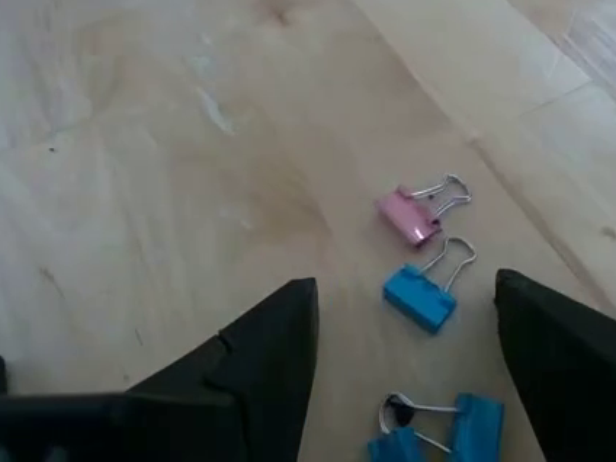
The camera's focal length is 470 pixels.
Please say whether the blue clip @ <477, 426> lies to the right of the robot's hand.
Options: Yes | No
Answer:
Yes
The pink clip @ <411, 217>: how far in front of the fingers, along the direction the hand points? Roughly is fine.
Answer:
18 mm
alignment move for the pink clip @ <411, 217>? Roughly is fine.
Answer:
Right: 3 mm / up: 11 mm
